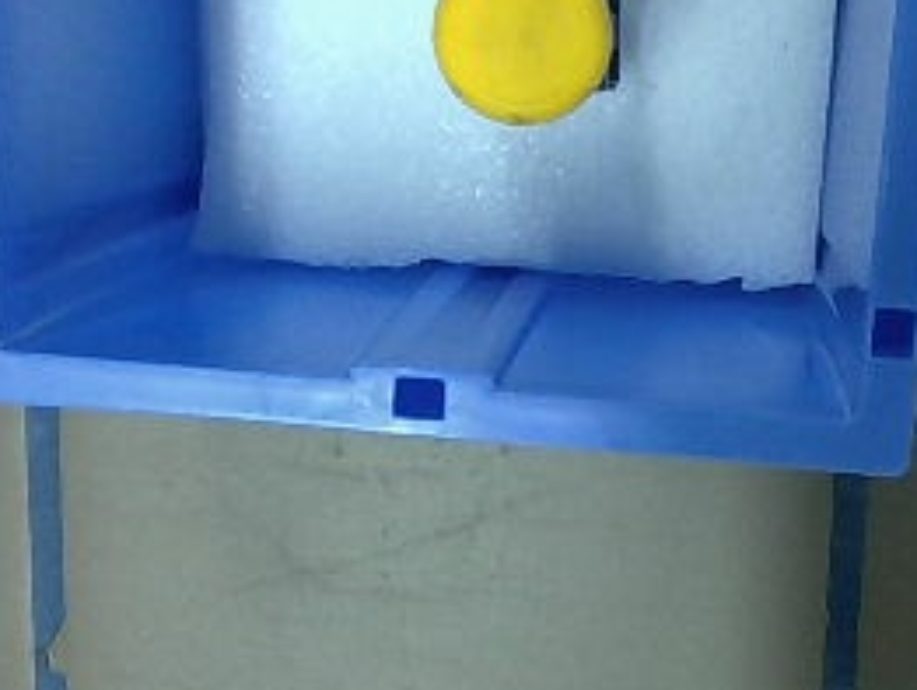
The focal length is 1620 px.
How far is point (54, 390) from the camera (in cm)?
33.3
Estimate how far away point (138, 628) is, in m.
0.493
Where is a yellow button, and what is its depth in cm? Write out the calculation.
Location: (519, 33)
Edges: (435, 35), (610, 35)
Size in the image = 610 - 435 = 175 px
Actual size: about 3.7 cm
Distance from the camera = focal length * actual size / size in the image = 1620 * 3.7 / 175 = 34.3 cm
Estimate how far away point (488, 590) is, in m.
0.485
